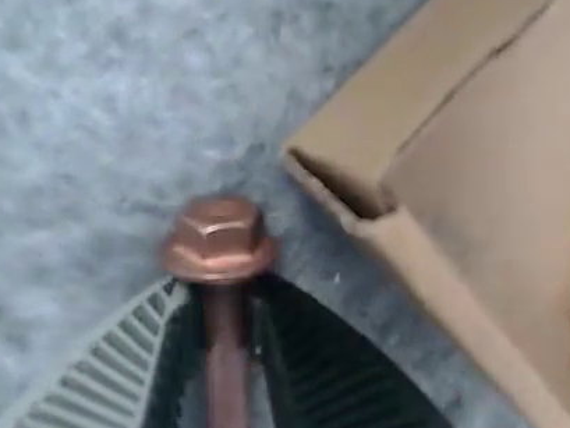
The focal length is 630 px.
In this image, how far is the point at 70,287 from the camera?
0.112m

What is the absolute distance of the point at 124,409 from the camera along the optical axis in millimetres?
91

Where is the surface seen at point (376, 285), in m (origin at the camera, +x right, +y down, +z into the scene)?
(0.019, 0.014, 0.128)

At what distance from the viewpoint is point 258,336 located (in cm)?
11.2

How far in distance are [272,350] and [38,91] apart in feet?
0.190

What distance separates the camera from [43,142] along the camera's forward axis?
0.106 m

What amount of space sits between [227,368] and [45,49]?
0.209ft

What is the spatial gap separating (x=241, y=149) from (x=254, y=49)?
18 millimetres

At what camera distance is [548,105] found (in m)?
0.130

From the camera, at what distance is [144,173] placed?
0.365ft

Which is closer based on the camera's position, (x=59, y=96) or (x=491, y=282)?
(x=59, y=96)

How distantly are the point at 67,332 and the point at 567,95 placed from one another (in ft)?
0.358

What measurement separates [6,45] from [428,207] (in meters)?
0.083

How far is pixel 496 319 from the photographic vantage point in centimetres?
13.8

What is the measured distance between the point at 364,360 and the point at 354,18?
6.1 cm

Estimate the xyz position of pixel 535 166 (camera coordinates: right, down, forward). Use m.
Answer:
(0.052, -0.010, 0.132)

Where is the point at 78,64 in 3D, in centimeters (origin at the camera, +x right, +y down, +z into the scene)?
(-3.4, -2.5, 10.5)

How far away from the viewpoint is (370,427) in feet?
0.281

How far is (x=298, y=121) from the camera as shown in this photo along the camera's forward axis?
0.116 meters
